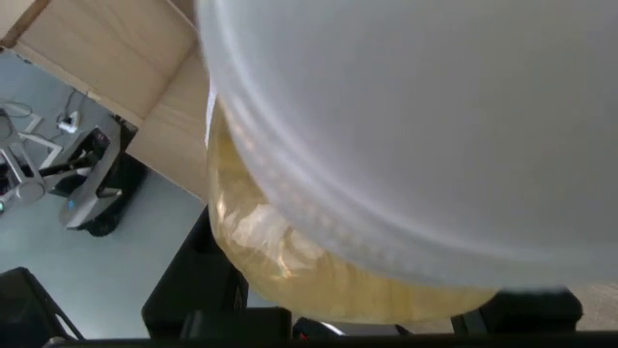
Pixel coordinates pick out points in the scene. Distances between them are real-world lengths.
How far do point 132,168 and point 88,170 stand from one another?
214 millimetres

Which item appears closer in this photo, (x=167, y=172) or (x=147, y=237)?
(x=167, y=172)

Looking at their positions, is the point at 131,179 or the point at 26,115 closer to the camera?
the point at 131,179

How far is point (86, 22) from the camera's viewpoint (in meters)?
0.62

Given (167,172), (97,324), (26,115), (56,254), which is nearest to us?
(167,172)

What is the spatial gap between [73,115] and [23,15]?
7.192 ft

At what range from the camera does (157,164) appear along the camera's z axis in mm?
652

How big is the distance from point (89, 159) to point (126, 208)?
33.4 centimetres

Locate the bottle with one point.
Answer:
(387, 145)

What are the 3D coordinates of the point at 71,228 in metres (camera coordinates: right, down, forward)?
(-1.216, 0.289, 1.606)

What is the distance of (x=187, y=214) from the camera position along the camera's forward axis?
1624 mm

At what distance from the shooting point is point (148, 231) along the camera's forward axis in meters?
1.68

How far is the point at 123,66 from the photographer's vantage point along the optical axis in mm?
694

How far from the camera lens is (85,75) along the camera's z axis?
25.68 inches

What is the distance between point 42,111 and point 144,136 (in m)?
2.54

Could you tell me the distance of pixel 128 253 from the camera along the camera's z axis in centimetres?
166.8

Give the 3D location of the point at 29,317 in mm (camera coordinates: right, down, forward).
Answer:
(-410, 214, 459)

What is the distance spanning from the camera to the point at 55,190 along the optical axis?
1675 millimetres
